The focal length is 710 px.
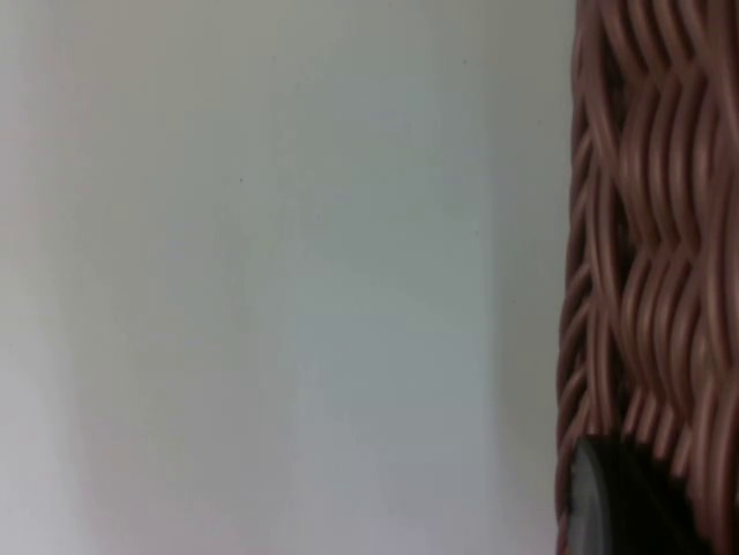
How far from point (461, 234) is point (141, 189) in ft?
0.392

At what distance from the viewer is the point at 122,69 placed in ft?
0.738

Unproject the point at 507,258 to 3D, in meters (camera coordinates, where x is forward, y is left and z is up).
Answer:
(0.287, -0.054, 0.013)

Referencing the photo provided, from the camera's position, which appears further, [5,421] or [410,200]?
[410,200]

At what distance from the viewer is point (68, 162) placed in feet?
0.731

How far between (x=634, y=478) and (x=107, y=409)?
0.175 metres

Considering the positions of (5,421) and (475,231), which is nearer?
(5,421)

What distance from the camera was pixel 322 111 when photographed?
25.0cm

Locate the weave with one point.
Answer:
(658,231)

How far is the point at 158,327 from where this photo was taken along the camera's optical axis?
0.239 m

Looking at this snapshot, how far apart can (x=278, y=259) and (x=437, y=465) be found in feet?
0.351

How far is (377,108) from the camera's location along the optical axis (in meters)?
0.256

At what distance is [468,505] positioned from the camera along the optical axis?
0.295m

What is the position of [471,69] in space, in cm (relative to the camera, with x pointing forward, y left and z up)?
(26.9, -3.7, 8.3)

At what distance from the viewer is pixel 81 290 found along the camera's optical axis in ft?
0.751

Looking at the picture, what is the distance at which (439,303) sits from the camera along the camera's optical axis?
0.278m

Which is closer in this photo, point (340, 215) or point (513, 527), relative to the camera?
point (340, 215)

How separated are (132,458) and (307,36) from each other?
0.510 feet
